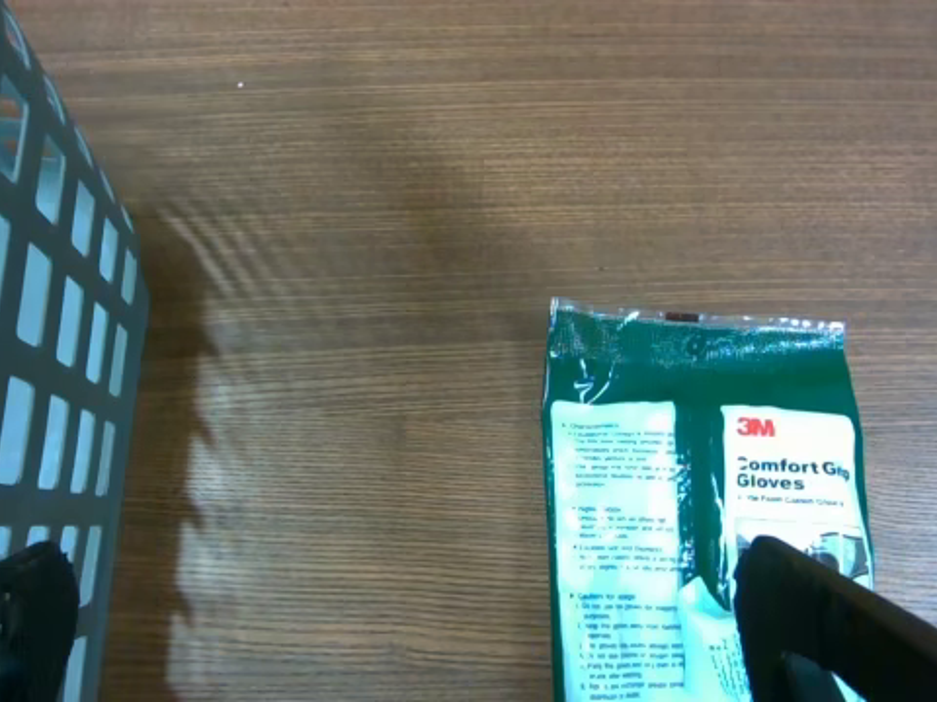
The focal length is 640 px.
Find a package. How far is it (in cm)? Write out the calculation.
Position in the image: (699, 412)
Edges: (548, 501), (864, 497)
Apparent size = √((864 − 548)² + (501 − 497)²) = 316 px
True size ≈ 13.0 cm
Distance = focal length × true size / apparent size = 640 × 13.0 / 316 = 26.3 cm
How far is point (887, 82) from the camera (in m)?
0.327
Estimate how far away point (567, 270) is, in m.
0.299
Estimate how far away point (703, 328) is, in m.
0.286
